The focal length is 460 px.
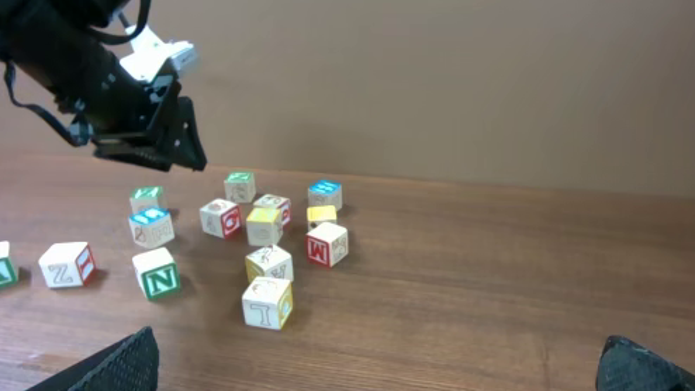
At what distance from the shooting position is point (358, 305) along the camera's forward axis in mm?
396

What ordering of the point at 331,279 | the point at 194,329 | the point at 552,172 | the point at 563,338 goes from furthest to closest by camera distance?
the point at 552,172 → the point at 331,279 → the point at 194,329 → the point at 563,338

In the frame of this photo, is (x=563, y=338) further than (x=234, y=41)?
No

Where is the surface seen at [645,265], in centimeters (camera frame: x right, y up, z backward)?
(29.8, -7.0, -43.6)

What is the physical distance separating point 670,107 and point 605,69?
0.10 m

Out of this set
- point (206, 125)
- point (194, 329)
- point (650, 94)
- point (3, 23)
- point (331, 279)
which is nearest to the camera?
point (3, 23)

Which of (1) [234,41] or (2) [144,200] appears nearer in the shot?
(2) [144,200]

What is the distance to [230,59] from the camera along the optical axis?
631 mm

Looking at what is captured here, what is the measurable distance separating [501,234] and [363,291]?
0.18 metres

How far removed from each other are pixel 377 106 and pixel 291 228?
0.685 feet

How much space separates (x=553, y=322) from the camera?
1.208 feet

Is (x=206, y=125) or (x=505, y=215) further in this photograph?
(x=206, y=125)

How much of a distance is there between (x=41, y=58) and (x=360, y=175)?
0.41 meters

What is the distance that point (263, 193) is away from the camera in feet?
2.01

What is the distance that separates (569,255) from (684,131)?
251 millimetres

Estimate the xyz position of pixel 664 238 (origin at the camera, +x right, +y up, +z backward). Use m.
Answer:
(0.353, -0.048, -0.481)

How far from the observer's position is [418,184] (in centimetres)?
61.9

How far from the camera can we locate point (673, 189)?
1.869 feet

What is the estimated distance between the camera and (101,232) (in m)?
0.52

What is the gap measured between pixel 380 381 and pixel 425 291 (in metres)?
0.11

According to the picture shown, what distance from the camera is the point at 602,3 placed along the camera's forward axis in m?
0.50

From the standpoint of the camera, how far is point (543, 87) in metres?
0.55

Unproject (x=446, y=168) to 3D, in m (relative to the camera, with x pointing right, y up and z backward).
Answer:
(0.139, 0.038, -0.629)
